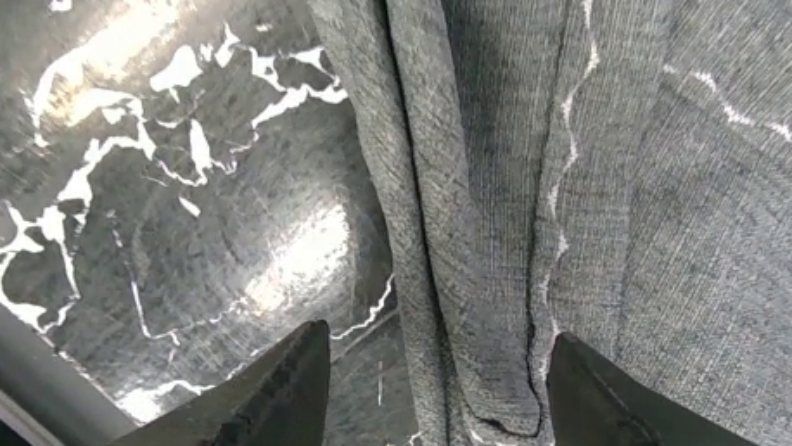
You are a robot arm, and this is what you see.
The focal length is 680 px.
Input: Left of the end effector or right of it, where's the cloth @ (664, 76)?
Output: right
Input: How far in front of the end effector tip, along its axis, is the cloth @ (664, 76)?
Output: around 63 millimetres
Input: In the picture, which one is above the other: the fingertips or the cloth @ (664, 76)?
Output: the cloth @ (664, 76)
